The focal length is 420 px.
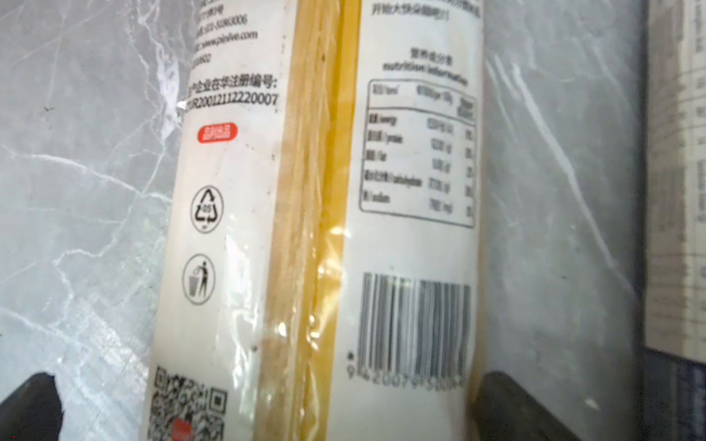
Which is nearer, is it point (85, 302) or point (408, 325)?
point (408, 325)

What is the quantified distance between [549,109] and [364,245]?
0.250 feet

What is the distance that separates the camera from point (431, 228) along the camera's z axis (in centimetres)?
9.9

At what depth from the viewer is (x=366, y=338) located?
9.5 centimetres

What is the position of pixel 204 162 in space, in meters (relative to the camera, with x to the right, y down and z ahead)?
(-0.037, -0.014, 0.100)

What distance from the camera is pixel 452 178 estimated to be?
0.102 m

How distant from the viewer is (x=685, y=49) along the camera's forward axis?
11.5cm

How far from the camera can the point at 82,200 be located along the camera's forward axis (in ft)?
0.415

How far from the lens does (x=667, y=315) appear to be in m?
0.116

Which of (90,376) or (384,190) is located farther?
(90,376)

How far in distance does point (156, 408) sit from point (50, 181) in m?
0.080

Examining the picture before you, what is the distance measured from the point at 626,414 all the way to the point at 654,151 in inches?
2.48

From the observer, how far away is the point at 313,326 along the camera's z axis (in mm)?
94

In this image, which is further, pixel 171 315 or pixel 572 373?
pixel 572 373

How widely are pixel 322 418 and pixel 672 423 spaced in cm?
7.7

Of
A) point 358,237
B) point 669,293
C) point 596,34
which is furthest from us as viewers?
point 596,34

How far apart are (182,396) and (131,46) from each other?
106 mm

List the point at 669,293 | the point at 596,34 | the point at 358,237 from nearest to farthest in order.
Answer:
the point at 358,237
the point at 669,293
the point at 596,34

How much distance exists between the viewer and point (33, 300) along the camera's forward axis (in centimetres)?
12.4

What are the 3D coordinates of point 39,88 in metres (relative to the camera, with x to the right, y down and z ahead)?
(-0.111, -0.043, 0.128)

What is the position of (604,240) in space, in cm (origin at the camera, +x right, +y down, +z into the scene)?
(6.7, 0.4, 13.3)

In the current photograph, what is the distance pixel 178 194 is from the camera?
0.105m

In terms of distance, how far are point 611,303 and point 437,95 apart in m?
0.073
